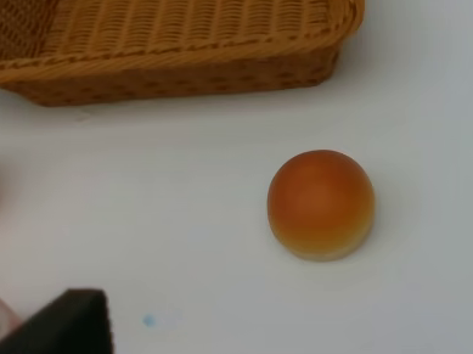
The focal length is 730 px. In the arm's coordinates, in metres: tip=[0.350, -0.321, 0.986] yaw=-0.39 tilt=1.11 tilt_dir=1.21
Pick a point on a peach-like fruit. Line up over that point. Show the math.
Peach-like fruit: pixel (321, 204)
Where the gripper would land: below the picture
Error right in the picture: about -0.031 m
Error up in the picture: about 0.187 m
Picture right, in the arm's axes = (cos(yaw), sin(yaw)) = (cos(-0.39), sin(-0.39)) = (0.925, -0.380)
Picture up, in the arm's axes = (-sin(yaw), cos(yaw)) = (0.380, 0.925)
Move = error right * picture right + error up * picture up = -0.031 * (0.925, -0.380) + 0.187 * (0.380, 0.925) = (0.042, 0.185) m
Target = tip + move = (0.350, -0.321) + (0.042, 0.185) = (0.392, -0.136) m
Length of the move = sqrt(0.042^2 + 0.185^2) = 0.190 m
Lined up already (within 0.02 m)? 0.190 >= 0.02, so no
